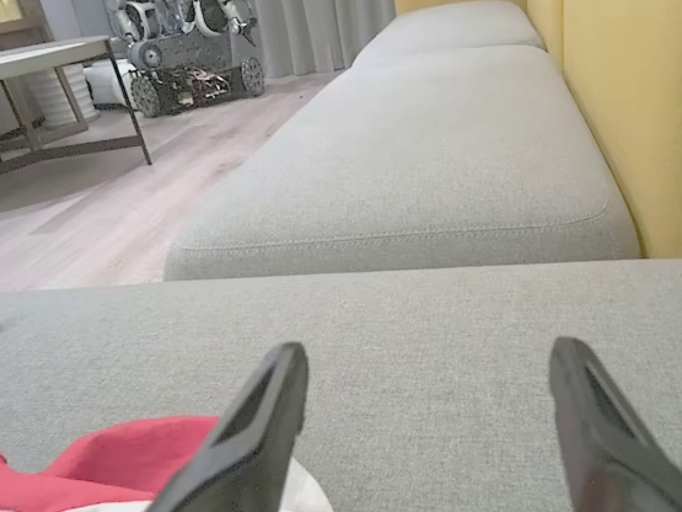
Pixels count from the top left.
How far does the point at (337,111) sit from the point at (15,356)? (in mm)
738
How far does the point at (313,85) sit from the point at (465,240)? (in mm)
3045
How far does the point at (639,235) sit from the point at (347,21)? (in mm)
3457
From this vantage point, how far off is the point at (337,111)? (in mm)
1096
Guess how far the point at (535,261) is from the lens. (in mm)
633
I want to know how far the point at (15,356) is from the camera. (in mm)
480
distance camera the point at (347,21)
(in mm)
3820
